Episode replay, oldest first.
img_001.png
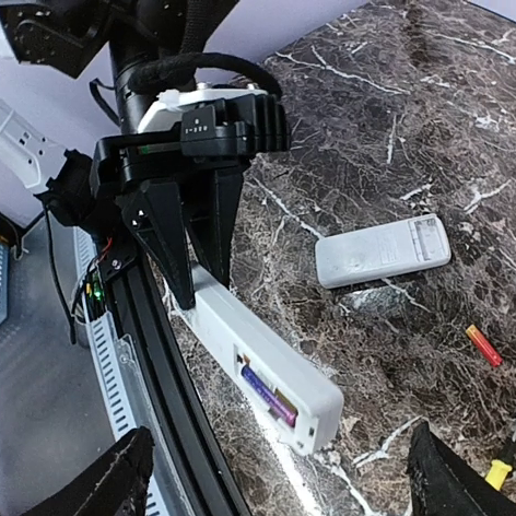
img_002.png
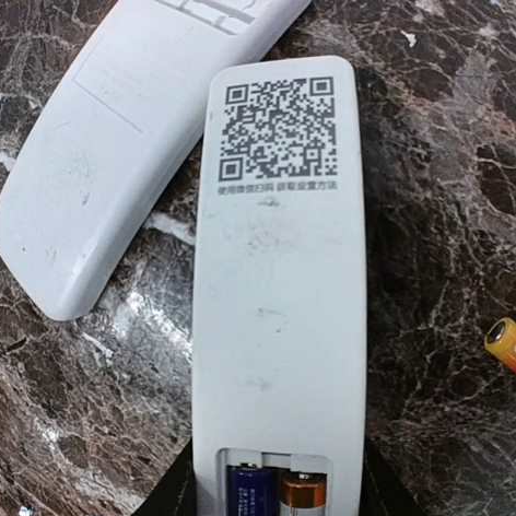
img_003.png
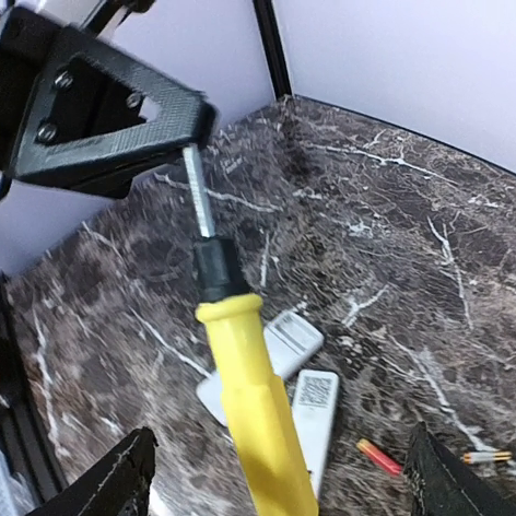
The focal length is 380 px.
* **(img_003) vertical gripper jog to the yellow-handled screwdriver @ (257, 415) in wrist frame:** 0.6 cm up.
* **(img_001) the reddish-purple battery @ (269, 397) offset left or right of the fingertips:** 0.5 cm left.
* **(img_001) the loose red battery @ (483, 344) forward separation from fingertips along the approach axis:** 16.7 cm.
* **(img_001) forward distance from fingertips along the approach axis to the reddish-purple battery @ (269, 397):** 6.3 cm.
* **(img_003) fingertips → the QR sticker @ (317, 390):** 23.9 cm.
